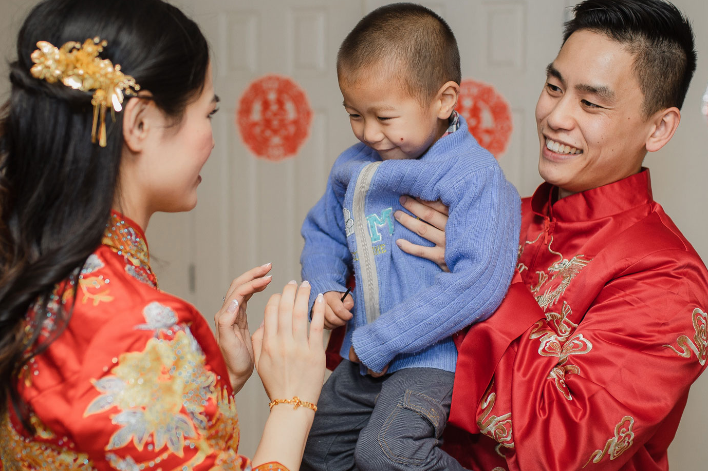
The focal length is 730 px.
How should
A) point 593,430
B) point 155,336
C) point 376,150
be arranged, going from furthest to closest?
point 376,150, point 593,430, point 155,336

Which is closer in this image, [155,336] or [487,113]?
[155,336]

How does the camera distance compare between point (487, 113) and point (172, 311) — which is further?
point (487, 113)

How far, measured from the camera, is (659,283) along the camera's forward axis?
137 cm

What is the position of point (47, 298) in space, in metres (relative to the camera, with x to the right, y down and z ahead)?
(-0.44, 0.09, 1.03)

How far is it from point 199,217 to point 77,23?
235cm

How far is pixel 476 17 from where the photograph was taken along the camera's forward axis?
293 centimetres

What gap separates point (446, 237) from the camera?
1458 mm

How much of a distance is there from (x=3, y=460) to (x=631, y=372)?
1.06 m

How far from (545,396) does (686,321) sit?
0.98ft

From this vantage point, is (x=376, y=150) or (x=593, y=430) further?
(x=376, y=150)

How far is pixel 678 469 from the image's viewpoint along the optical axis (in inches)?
113

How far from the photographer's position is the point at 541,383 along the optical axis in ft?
4.40

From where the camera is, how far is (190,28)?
1.15 meters

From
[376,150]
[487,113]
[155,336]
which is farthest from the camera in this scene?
[487,113]

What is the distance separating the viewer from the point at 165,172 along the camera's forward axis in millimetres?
1151

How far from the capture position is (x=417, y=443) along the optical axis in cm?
136

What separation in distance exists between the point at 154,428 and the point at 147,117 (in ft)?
1.51

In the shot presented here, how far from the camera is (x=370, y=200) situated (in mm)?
1572

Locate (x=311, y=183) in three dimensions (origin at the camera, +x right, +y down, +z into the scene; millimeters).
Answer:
(-190, -228, 3215)

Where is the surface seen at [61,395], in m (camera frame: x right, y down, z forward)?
(-0.40, 0.22, 1.00)

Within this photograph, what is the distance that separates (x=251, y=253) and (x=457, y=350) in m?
1.98

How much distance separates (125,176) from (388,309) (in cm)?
64
